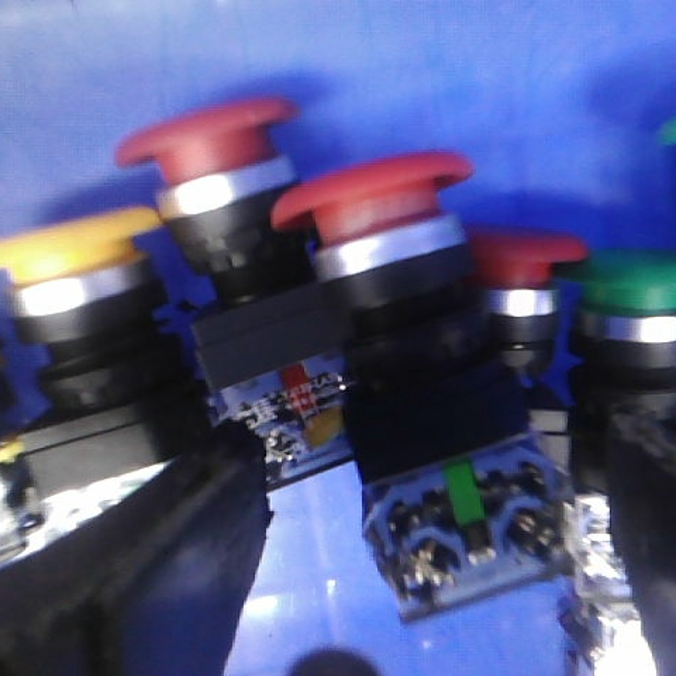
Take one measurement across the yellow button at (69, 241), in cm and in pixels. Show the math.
Physical size: about 1.1 cm
Endpoints: (65, 221), (76, 274)
Apparent size = sqrt((76 - 65)^2 + (274 - 221)^2) = 54 px
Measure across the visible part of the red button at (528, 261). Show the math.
Physical size: about 1.2 cm
Endpoints: (528, 230), (528, 286)
Apparent size = 286 - 230 = 56 px
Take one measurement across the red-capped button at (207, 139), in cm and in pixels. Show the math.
Physical size: about 1.2 cm
Endpoints: (200, 110), (216, 172)
Apparent size = sqrt((216 - 200)^2 + (172 - 110)^2) = 64 px
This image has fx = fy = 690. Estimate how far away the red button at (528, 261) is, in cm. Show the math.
Depth = focal length * physical size / apparent size = 690 * 1.2 / 56 = 14.8 cm
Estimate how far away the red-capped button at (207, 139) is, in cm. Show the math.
Depth = focal length * physical size / apparent size = 690 * 1.2 / 64 = 12.9 cm
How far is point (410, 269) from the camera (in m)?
0.120
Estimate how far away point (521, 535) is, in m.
0.120
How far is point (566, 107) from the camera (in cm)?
17.0
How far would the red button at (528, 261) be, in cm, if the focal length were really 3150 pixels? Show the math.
Depth = focal length * physical size / apparent size = 3150 * 1.2 / 56 = 67.5 cm
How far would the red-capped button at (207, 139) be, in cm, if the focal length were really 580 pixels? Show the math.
Depth = focal length * physical size / apparent size = 580 * 1.2 / 64 = 10.9 cm
